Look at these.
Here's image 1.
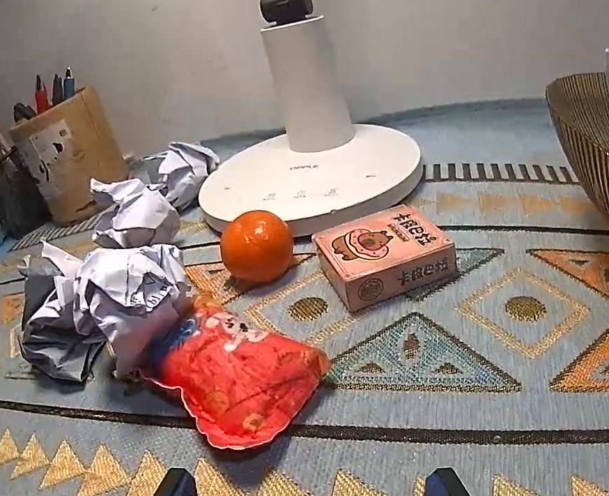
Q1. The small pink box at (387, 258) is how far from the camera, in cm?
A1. 18.9 cm

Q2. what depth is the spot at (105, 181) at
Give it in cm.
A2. 39.4 cm

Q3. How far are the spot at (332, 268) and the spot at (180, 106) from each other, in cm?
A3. 29.9 cm

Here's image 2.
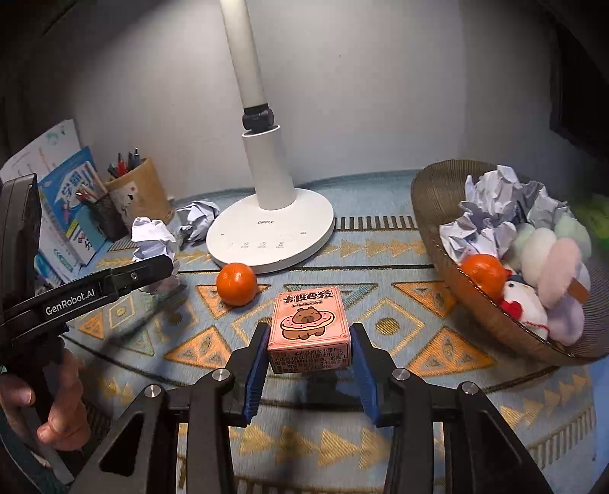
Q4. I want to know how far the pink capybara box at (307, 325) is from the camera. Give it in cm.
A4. 11.1 cm

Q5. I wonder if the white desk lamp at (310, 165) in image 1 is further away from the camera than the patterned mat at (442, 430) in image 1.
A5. Yes

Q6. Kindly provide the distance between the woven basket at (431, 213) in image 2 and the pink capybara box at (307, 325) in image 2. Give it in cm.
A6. 18.0 cm

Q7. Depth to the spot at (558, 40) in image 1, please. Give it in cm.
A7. 29.1 cm

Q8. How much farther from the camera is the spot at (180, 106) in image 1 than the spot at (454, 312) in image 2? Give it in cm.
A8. 24.1 cm

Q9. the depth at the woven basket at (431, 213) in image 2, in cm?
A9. 21.4 cm

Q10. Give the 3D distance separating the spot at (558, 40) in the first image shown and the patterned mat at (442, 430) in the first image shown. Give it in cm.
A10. 33.8 cm

